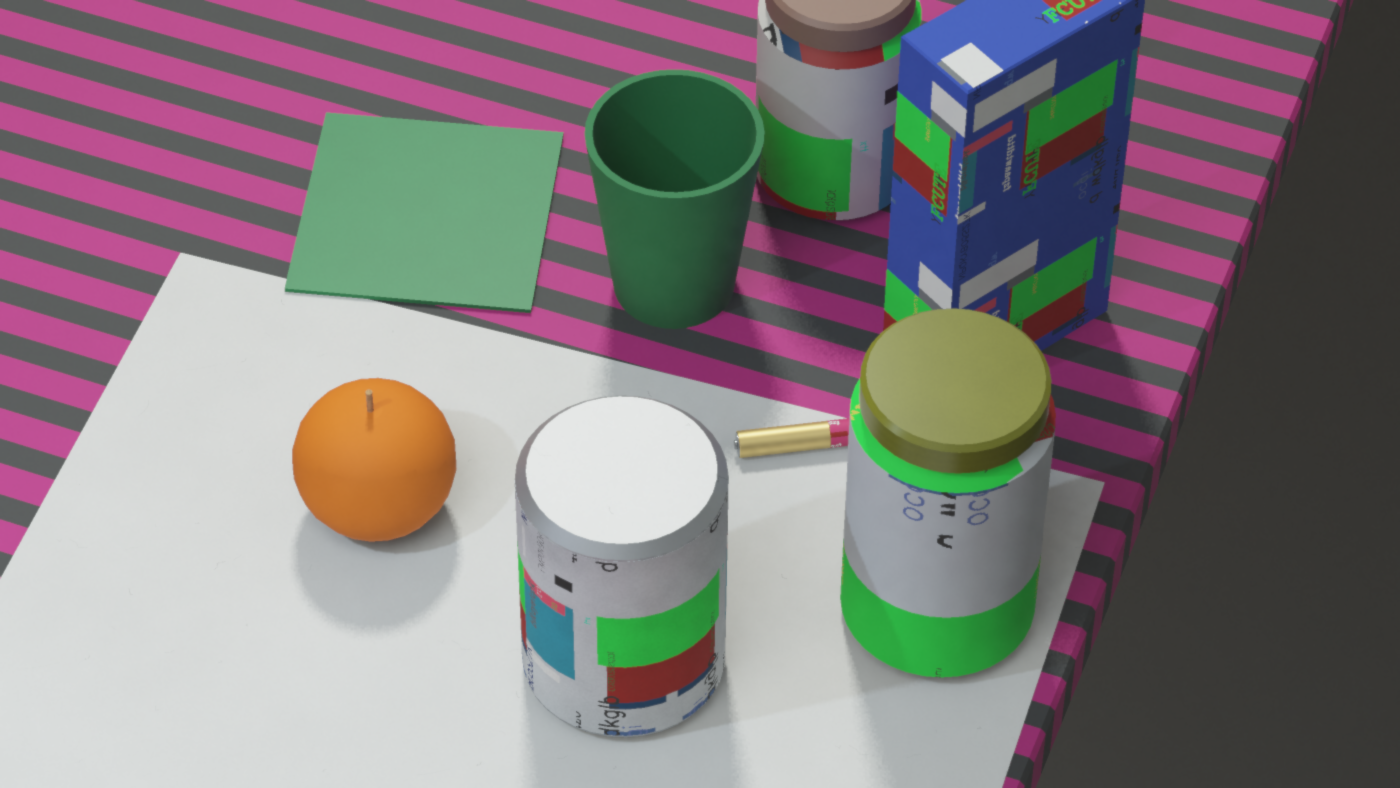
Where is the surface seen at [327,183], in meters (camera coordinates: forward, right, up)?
(1.667, -0.150, 0.085)

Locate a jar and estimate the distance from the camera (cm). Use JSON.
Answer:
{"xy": [946, 492], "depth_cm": 142.3}

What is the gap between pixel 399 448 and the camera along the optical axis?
151.2 centimetres

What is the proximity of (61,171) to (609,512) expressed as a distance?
366 millimetres

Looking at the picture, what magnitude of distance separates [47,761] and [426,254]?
27.6 centimetres

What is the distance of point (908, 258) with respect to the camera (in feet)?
5.11

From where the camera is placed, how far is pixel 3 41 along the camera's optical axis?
1.72 metres

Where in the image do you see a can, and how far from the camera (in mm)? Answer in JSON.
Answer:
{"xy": [622, 564], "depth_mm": 1411}

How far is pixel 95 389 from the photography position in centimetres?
159.8

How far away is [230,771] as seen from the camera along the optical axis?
148.1cm

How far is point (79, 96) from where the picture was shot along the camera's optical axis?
1702mm

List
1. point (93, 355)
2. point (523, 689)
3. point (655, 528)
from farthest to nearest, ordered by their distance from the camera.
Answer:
1. point (93, 355)
2. point (523, 689)
3. point (655, 528)

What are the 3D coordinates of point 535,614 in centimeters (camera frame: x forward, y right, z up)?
(145.8, -5.8, -7.8)

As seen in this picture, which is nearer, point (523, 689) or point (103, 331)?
point (523, 689)

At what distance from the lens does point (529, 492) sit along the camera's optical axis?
4.672 feet

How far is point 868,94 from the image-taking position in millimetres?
1600

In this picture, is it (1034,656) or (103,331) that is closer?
(1034,656)

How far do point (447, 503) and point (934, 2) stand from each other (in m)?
0.34

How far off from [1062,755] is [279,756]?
122.3 centimetres
